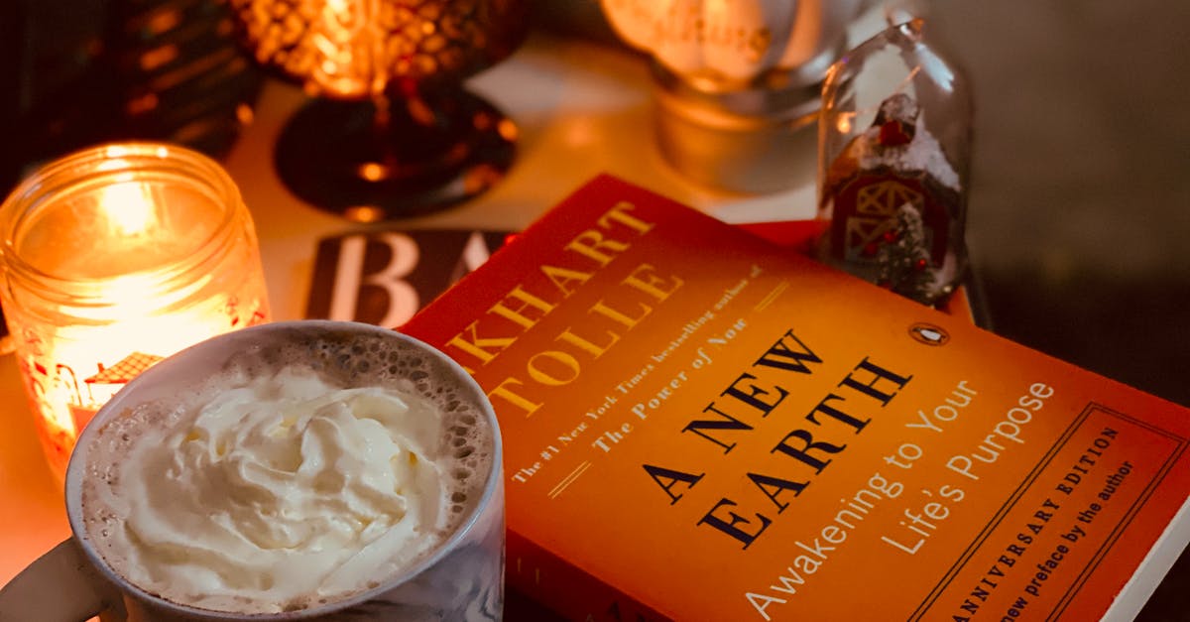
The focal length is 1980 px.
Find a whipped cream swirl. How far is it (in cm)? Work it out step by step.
Pixel: (284, 495)
Edges: (117, 535), (442, 459)
Apparent span = √((442 - 117)² + (535 - 459)²) = 334 px
Real span ≈ 6.7 cm
Distance from the camera = focal length × real span / apparent span = 1980 × 6.7 / 334 = 39.7 cm
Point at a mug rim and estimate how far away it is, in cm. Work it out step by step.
Pixel: (317, 609)
Edges: (67, 498), (500, 448)
Apparent span = √((500 - 67)² + (498 - 448)²) = 436 px
Real span ≈ 8.6 cm
Distance from the camera = focal length × real span / apparent span = 1980 × 8.6 / 436 = 39.1 cm
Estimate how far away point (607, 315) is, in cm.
50.1
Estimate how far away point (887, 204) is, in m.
0.53
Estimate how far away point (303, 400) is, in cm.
41.8
